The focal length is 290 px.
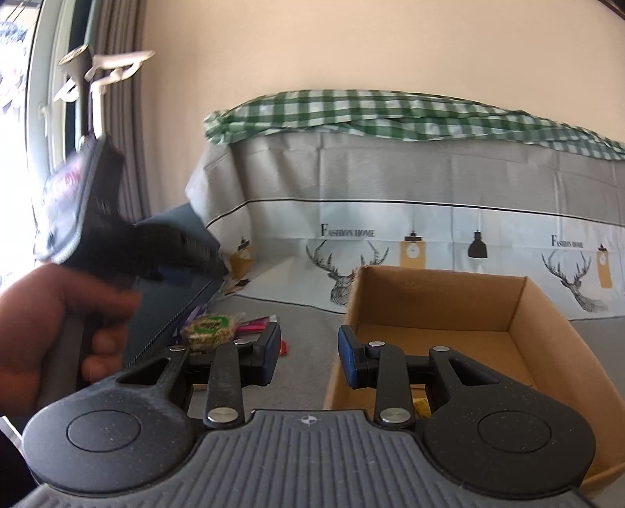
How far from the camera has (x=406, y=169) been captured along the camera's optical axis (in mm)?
625

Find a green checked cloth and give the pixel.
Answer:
(352, 113)

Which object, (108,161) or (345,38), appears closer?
(108,161)

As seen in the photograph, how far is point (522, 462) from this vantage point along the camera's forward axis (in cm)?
3.4

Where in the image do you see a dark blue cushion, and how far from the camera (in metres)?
(151, 320), 0.389 metres

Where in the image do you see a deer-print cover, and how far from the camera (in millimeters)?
[391, 219], 647 millimeters

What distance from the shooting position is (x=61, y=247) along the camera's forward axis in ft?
0.45

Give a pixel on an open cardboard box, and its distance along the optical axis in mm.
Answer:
(520, 308), 370 mm

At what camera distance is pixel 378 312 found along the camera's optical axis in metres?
0.44

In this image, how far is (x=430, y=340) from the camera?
40.3 centimetres

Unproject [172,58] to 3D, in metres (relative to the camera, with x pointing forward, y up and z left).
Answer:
(0.759, 0.715, 0.478)

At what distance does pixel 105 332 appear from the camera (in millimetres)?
161

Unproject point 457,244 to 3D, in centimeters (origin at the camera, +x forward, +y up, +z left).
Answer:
(61.8, 4.0, -34.5)

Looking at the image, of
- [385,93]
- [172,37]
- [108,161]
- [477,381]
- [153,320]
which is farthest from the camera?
[172,37]

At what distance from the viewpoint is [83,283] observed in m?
0.15

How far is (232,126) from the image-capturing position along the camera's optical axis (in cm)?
62.0

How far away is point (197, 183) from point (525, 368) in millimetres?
736

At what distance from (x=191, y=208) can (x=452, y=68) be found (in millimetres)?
824

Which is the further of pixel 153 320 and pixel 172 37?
pixel 172 37

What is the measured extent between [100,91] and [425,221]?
3.002 feet

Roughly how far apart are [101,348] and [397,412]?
0.19m
